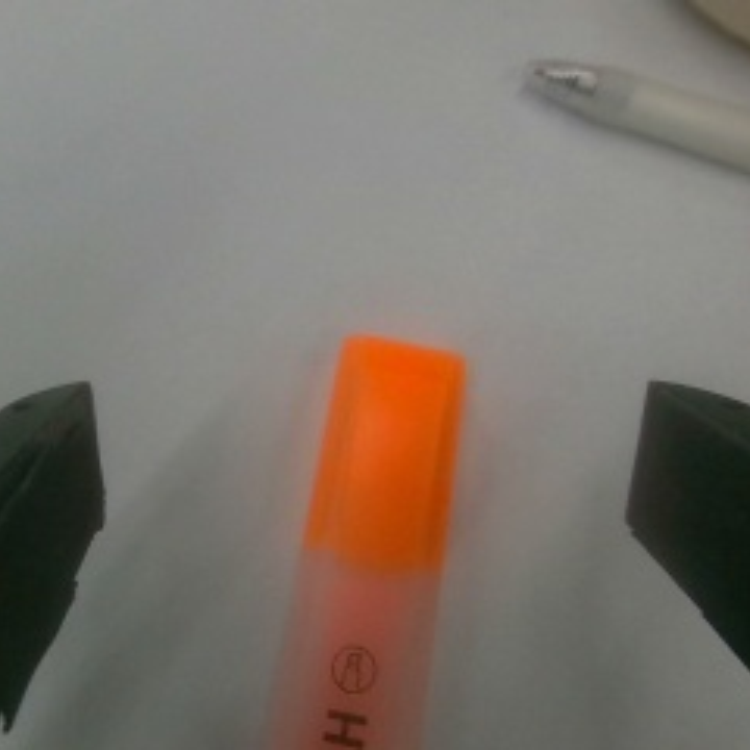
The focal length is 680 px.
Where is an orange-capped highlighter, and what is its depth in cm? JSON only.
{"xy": [354, 673], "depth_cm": 10.9}
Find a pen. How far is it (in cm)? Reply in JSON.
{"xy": [745, 139], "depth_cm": 14.7}
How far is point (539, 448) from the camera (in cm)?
13.3
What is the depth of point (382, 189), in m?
0.15
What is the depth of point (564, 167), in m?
0.15
